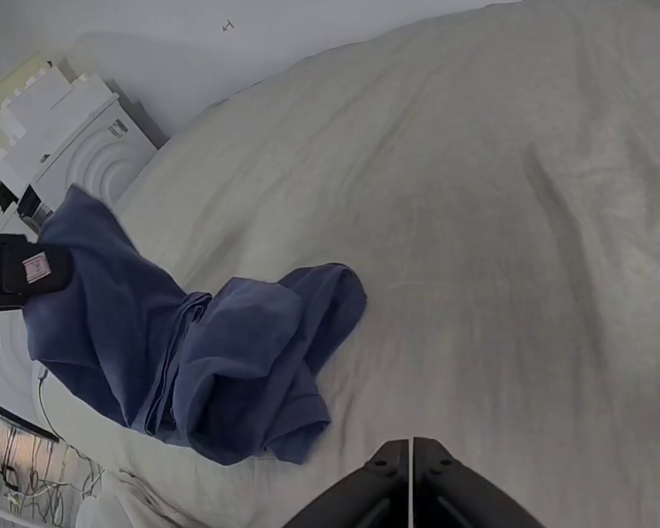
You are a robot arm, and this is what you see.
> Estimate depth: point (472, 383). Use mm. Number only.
189
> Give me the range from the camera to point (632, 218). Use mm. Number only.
186
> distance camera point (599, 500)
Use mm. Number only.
110
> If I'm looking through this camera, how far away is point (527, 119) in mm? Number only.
308
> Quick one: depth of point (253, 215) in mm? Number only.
450
